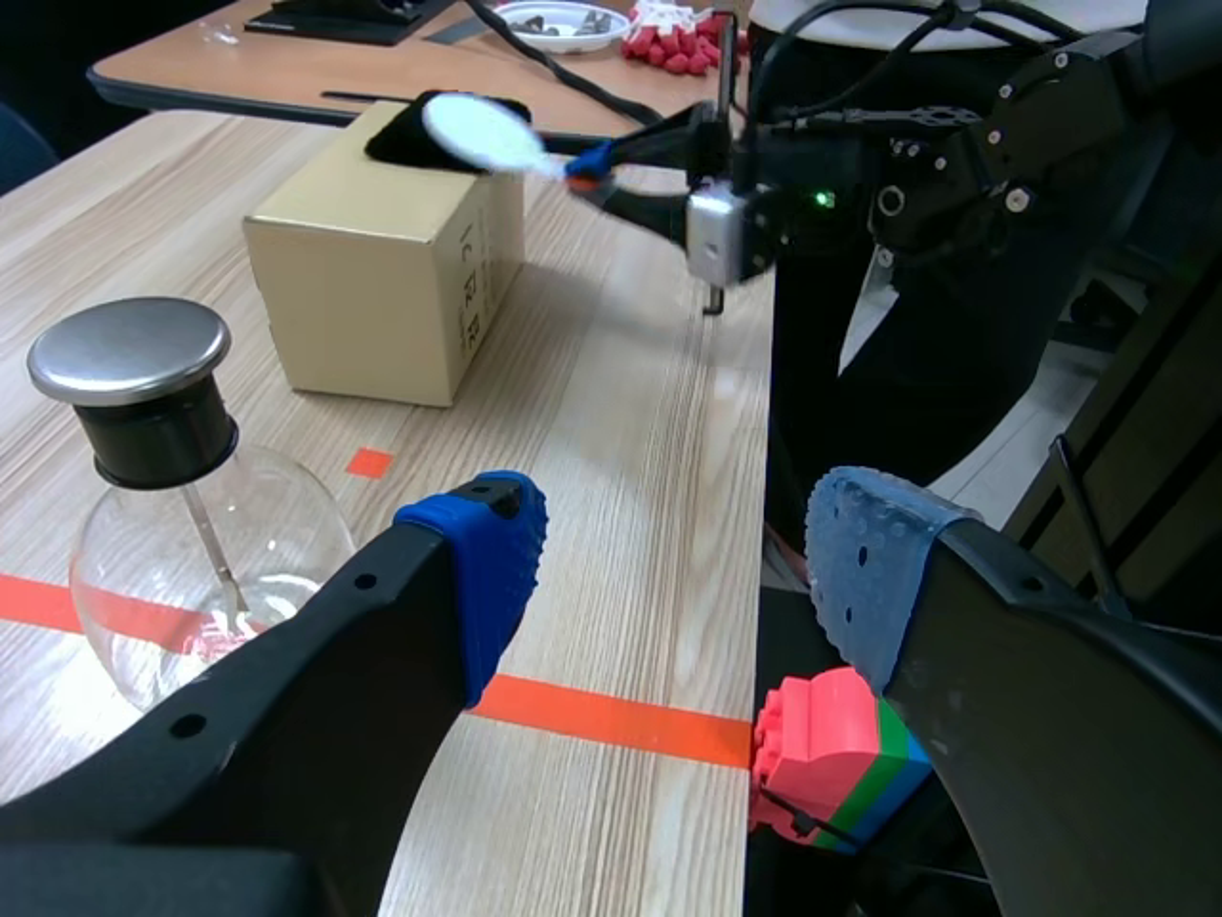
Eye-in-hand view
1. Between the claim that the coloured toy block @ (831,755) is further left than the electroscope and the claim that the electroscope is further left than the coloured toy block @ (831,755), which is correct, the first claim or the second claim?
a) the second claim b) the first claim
a
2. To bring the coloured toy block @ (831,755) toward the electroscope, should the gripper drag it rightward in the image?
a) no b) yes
a
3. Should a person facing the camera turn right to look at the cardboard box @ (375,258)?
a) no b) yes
b
